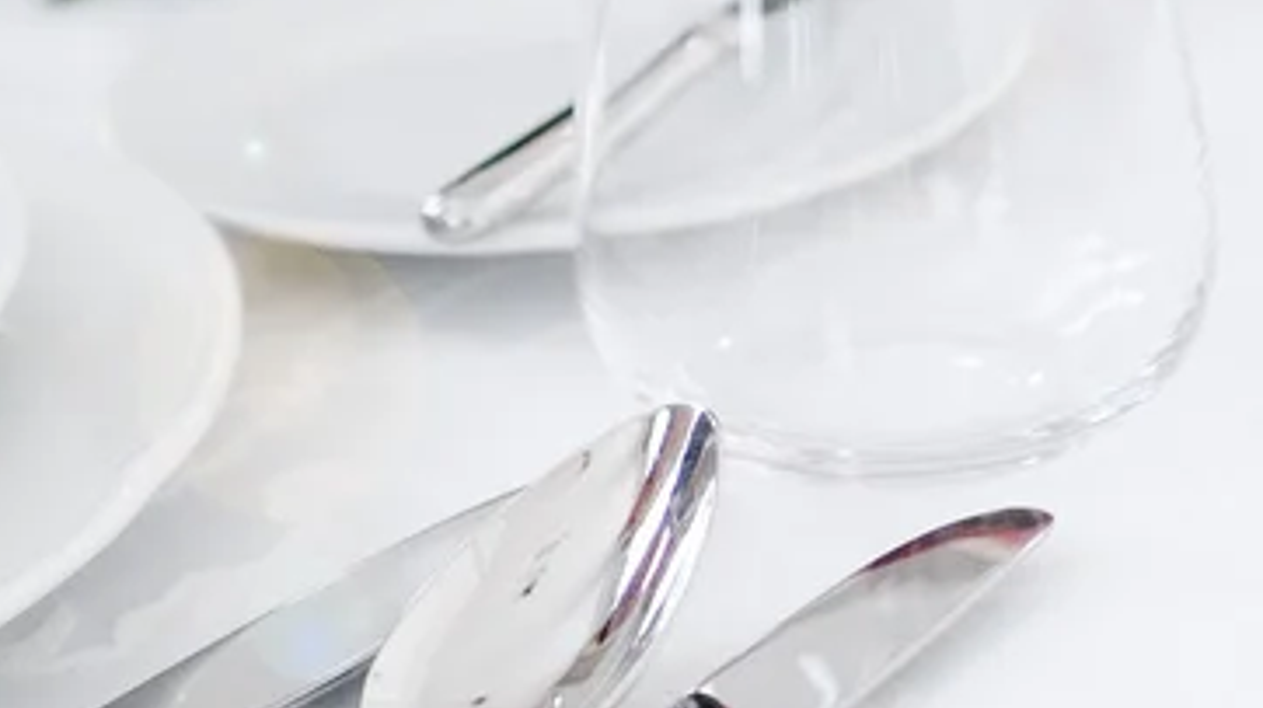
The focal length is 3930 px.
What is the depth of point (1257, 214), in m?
0.641
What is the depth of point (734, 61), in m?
0.549
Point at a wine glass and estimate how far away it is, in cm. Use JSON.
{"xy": [880, 61], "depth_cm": 54.1}
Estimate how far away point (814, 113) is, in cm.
55.4
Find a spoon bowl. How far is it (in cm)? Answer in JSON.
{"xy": [546, 608], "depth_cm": 52.4}
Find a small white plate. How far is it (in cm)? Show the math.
Location: (500, 61)
Endpoints: (109, 102), (1003, 74)
Span in pixels = √((1003 − 109)² + (102 − 74)²) = 894 px
True span ≈ 16.0 cm
Distance from the camera = focal length × true span ÷ span in pixels = 3930 × 16.0 ÷ 894 = 70.3 cm
